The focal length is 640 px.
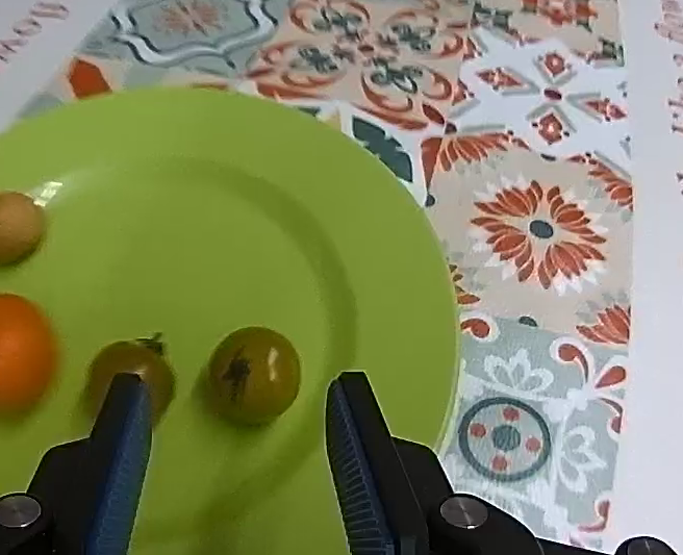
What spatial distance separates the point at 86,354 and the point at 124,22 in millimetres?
211

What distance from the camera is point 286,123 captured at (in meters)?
0.255

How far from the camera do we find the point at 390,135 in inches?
11.12

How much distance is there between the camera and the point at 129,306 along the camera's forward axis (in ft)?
0.726

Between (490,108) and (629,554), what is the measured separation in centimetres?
25.2

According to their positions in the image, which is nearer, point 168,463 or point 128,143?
point 168,463

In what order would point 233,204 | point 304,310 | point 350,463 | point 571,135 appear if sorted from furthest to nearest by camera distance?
point 571,135, point 233,204, point 304,310, point 350,463

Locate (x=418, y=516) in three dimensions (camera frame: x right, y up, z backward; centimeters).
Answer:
(1.1, -3.3, -8.4)

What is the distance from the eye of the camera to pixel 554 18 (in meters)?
0.346

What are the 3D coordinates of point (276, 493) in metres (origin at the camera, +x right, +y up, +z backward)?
(-0.018, -0.064, -0.183)

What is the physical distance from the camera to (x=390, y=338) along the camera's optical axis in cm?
20.8

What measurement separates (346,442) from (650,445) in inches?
6.06

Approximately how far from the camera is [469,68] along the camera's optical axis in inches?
12.35

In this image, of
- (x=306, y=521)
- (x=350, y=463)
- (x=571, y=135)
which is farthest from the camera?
(x=571, y=135)

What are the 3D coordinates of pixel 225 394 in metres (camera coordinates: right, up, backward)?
(-0.034, -0.035, -0.188)

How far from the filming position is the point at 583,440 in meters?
0.208

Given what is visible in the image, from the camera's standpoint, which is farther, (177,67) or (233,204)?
(177,67)

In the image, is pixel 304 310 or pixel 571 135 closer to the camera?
pixel 304 310

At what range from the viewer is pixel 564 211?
10.37 inches

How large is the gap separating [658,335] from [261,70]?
21.9 cm

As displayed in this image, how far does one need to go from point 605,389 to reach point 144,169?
0.655 feet

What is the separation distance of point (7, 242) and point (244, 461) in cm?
11.8

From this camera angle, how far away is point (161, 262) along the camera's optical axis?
9.15 inches
